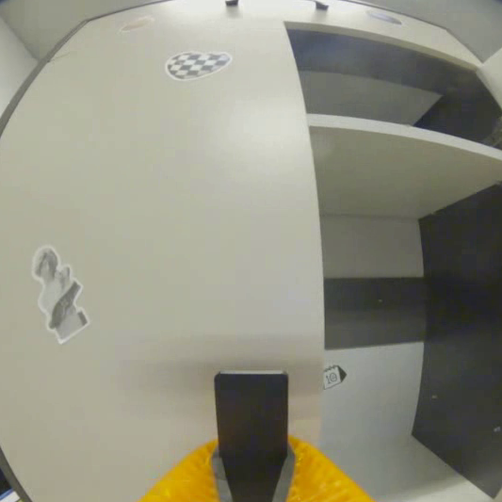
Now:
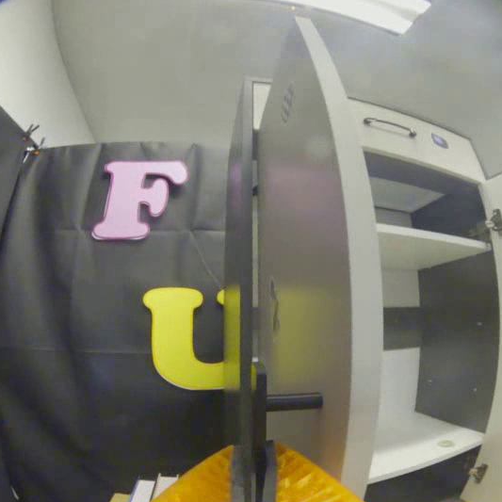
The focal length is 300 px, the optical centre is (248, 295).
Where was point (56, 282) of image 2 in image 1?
out of view
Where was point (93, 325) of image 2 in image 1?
hidden
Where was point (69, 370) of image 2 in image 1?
hidden
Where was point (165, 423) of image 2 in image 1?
hidden
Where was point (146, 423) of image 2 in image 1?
hidden
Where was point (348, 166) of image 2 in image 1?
moved
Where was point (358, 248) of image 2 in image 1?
moved
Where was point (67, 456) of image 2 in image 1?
hidden
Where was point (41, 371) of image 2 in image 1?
out of view
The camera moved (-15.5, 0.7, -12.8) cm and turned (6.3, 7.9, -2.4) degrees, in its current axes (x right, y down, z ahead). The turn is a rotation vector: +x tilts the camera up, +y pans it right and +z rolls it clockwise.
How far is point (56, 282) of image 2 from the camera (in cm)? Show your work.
Match in image 1: out of view, so can't triangulate
Estimated depth ≈ 53.3 cm
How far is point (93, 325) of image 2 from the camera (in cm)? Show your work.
Match in image 1: hidden, so can't triangulate
Estimated depth ≈ 53.9 cm
